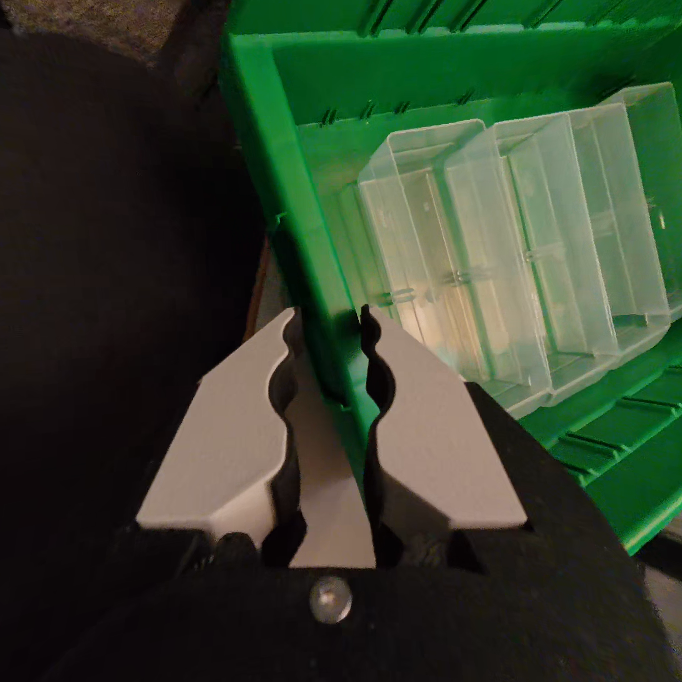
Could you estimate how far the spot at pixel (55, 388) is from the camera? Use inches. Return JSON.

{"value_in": 5.8}

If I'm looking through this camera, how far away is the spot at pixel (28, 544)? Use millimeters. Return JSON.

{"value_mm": 143}

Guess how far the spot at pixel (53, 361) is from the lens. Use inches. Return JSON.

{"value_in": 5.8}

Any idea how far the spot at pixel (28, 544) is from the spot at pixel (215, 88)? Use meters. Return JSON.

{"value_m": 0.655}

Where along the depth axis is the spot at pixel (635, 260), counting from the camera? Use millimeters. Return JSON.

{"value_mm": 240}

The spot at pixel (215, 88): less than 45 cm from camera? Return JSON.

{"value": false}

